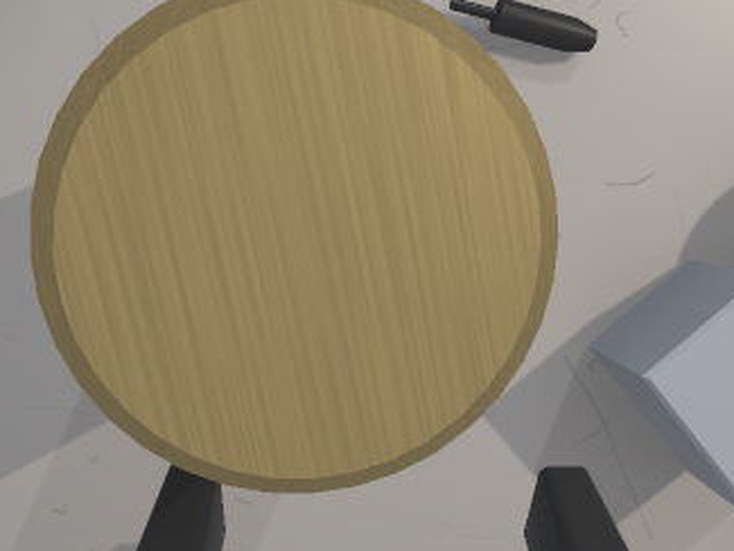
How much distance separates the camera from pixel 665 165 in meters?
0.212

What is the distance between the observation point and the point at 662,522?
0.232 m

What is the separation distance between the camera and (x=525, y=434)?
0.220 m

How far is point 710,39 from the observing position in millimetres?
207

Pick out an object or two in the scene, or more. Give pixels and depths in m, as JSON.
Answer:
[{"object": "plug", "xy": [531, 23], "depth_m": 0.189}, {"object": "can", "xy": [294, 231], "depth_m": 0.078}, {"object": "block", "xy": [730, 385], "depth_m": 0.188}]
